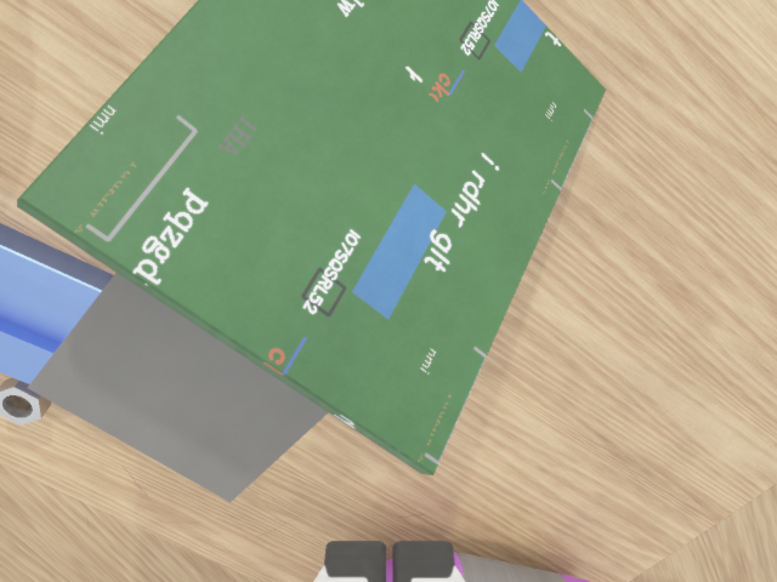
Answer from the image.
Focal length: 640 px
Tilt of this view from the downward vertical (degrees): 30 deg
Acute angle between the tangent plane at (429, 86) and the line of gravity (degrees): 41 deg
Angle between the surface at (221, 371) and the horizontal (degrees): 0 deg
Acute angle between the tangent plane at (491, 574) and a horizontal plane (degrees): 79 deg
